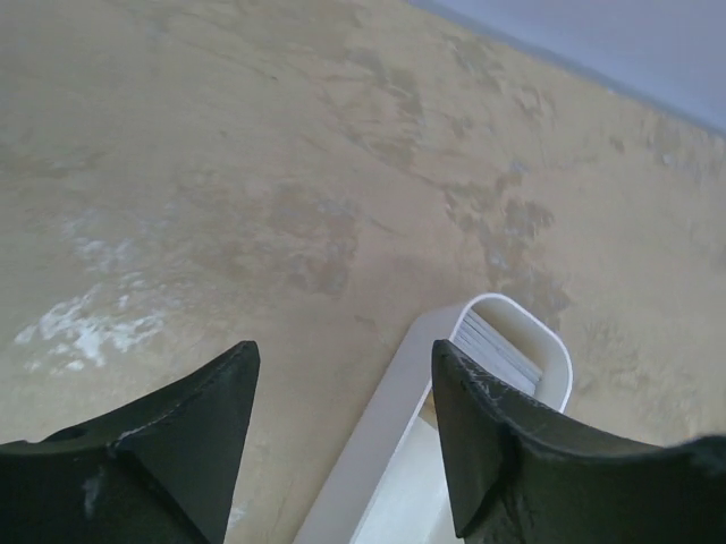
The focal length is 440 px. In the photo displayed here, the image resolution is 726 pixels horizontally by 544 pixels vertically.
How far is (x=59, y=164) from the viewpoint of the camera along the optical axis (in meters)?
0.29

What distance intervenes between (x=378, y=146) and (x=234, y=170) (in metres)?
0.12

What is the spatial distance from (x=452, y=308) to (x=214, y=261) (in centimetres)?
17.0

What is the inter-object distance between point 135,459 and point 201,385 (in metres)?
0.03

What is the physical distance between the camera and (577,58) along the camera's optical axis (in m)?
0.50

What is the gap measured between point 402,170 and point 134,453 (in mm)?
347

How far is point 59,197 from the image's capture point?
28.3cm

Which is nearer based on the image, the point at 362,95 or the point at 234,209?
the point at 234,209

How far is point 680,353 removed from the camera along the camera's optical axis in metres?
0.48

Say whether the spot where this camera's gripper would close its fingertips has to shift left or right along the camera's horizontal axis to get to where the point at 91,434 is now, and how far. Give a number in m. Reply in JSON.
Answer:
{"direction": "left", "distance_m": 0.037}

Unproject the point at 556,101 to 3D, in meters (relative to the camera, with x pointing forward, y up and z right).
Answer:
(0.479, 0.191, 0.206)

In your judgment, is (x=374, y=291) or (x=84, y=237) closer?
(x=84, y=237)

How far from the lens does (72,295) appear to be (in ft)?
0.90

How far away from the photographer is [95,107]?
11.86 inches

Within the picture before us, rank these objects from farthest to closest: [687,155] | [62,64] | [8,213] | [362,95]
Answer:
1. [687,155]
2. [362,95]
3. [62,64]
4. [8,213]

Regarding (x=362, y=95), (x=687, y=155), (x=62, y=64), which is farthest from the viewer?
(x=687, y=155)

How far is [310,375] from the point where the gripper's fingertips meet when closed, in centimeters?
18.3

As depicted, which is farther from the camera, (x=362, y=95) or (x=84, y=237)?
(x=362, y=95)

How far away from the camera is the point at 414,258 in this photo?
0.37m

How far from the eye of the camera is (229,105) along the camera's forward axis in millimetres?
338

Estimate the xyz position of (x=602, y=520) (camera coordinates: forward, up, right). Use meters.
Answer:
(0.051, -0.029, 0.028)

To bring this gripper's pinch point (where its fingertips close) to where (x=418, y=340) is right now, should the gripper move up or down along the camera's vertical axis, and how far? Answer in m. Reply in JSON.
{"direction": "down", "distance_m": 0.022}

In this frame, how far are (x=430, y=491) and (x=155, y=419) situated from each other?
306mm

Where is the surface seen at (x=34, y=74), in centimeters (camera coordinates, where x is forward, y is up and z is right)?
(29.1, 13.5, -22.3)

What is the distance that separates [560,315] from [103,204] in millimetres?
394

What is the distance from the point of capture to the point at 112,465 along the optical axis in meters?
0.06

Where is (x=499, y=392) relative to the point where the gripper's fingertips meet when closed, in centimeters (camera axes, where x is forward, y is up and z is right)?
(-4.9, -0.2, 3.8)
